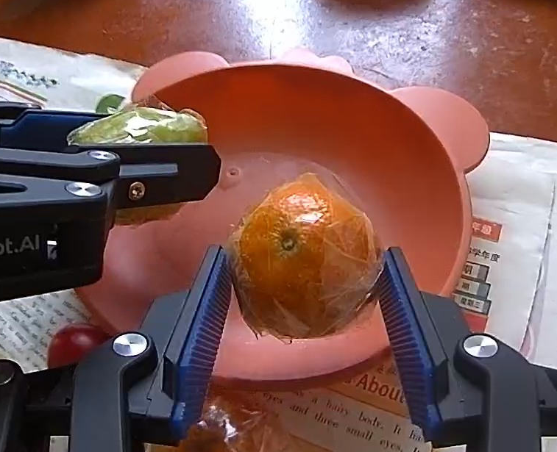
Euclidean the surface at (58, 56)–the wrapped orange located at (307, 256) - 26.1 cm.
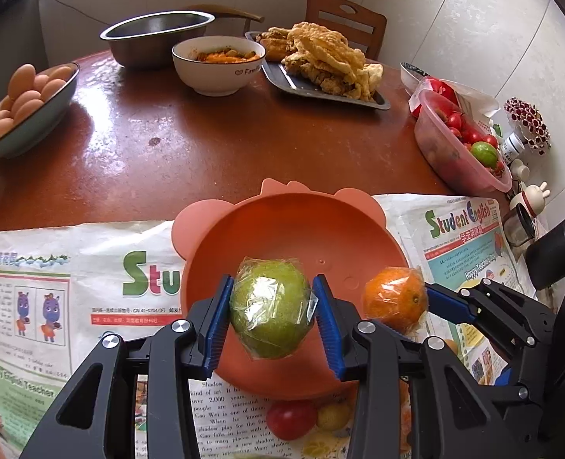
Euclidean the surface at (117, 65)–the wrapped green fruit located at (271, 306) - 44.2 cm.
